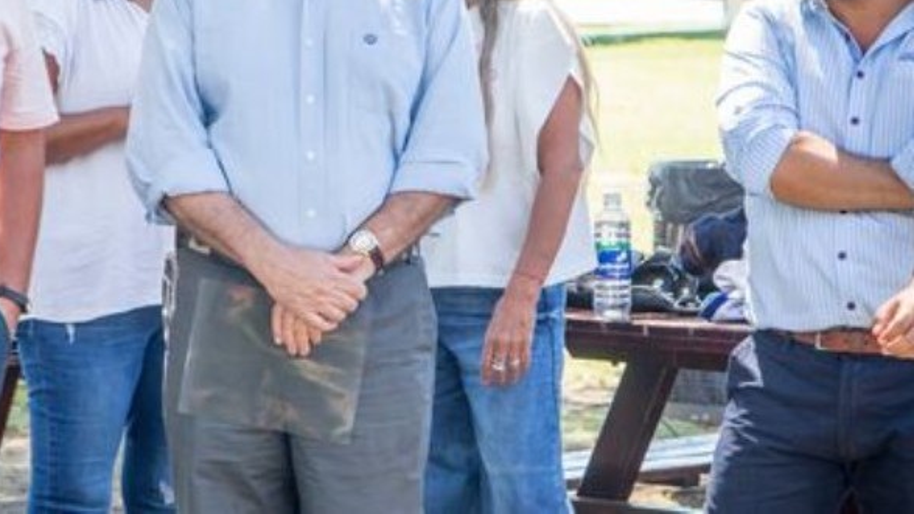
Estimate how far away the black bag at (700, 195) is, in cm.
1193.0
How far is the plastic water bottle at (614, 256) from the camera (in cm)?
985.5
